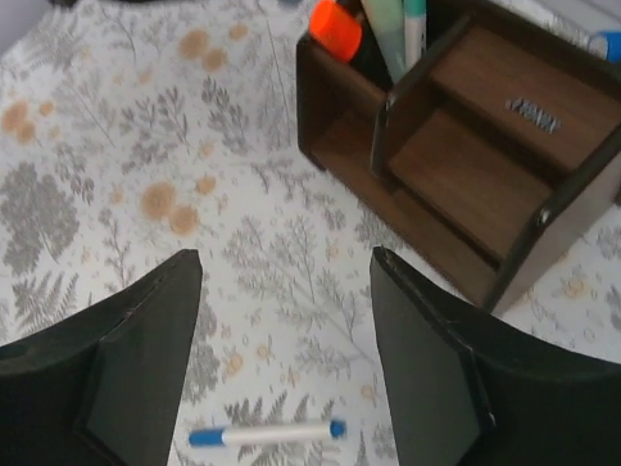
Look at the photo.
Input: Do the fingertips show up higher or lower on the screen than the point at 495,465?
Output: higher
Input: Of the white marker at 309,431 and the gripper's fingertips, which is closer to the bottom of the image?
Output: the white marker at 309,431
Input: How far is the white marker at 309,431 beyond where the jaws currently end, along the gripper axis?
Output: 19mm
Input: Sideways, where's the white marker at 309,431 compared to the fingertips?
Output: right 16mm
